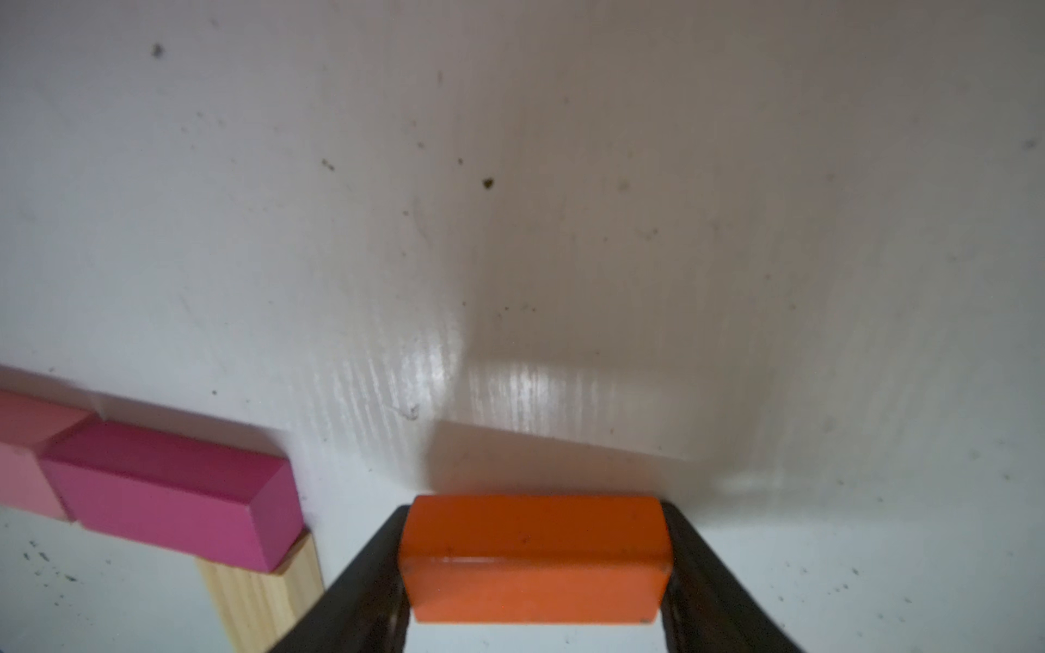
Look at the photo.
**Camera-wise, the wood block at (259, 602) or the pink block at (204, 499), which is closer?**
pink block

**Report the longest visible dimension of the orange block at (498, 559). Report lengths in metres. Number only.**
0.060

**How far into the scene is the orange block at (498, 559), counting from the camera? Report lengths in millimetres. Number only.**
80

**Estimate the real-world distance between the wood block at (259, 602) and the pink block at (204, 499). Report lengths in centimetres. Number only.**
5.1

